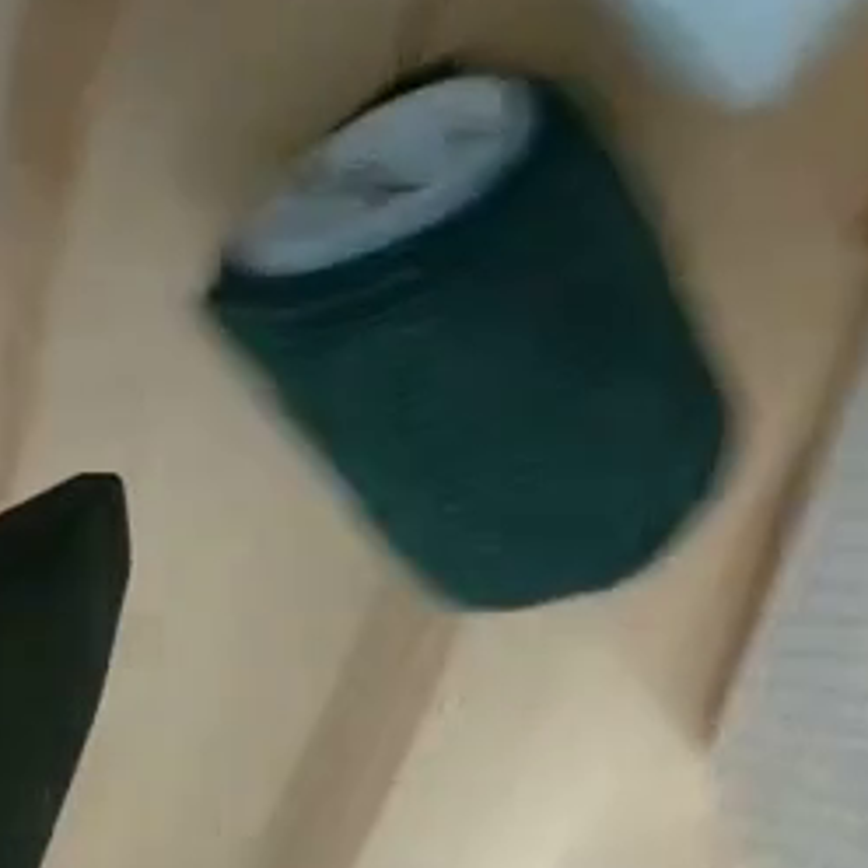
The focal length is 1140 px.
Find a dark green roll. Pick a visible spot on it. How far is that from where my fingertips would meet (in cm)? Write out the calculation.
Where the fingertips would meet: pixel (548, 536), depth: about 10.9 cm
Dark green roll: pixel (477, 383), depth: about 12.2 cm
Forward = object depth - fingertip depth = 12.2 - 10.9 = 1.3 cm
Right of the fingertips: about -0.6 cm
Down from the fingertips: about -1.4 cm
Distance = sqrt(forward^2 + right^2 + down^2) = sqrt(1.3^2 + (-0.6)^2 + (-1.4)^2) = 2.0 cm
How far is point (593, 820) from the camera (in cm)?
22.9
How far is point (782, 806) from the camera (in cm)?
18.2
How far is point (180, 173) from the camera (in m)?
0.142
